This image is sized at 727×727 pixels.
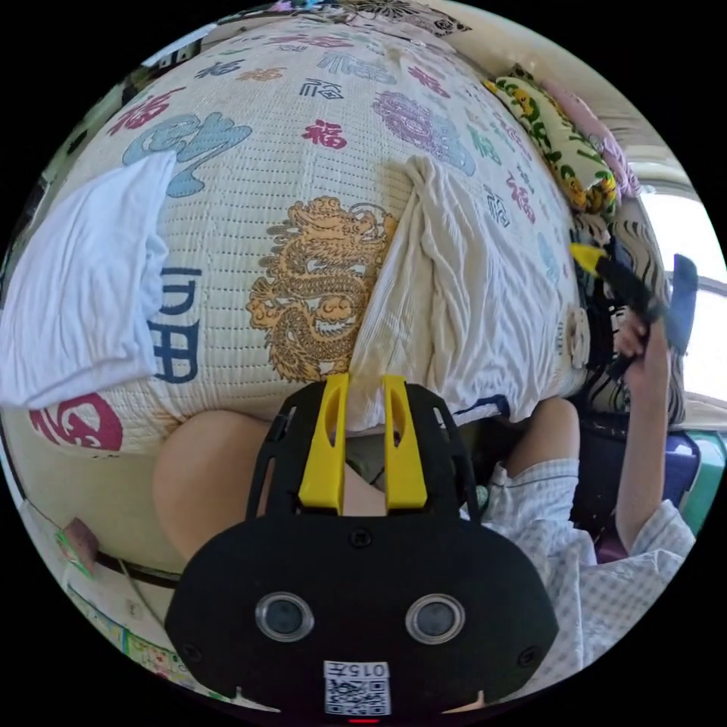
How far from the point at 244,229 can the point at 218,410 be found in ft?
0.420

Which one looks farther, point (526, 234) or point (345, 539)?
point (526, 234)

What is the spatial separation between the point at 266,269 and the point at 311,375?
80 millimetres

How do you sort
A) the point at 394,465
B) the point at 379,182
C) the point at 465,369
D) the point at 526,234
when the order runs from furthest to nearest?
the point at 526,234
the point at 465,369
the point at 379,182
the point at 394,465

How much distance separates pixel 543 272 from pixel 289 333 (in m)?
0.449

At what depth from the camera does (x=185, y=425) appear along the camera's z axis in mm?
117

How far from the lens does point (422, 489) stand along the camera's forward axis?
0.062 meters

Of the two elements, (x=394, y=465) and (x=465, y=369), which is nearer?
(x=394, y=465)

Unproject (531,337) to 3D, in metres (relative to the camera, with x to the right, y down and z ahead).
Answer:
(0.264, -0.054, 0.277)

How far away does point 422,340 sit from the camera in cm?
18.2

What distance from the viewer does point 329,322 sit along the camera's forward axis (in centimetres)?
14.7

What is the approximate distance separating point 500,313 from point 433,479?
248 millimetres

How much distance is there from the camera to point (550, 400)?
1.335 ft

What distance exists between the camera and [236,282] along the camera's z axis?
0.115 metres

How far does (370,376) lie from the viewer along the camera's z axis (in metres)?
0.166

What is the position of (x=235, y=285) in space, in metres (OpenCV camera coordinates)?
(-0.084, -0.055, 0.115)

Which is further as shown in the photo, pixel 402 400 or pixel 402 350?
pixel 402 350

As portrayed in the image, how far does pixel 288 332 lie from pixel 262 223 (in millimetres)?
82

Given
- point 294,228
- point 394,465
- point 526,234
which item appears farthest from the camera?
point 526,234

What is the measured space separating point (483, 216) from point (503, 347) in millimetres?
173

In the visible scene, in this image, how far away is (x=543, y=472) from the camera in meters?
0.289

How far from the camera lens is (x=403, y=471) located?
0.225 ft

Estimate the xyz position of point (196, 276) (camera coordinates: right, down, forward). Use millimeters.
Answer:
(-108, -60, 102)
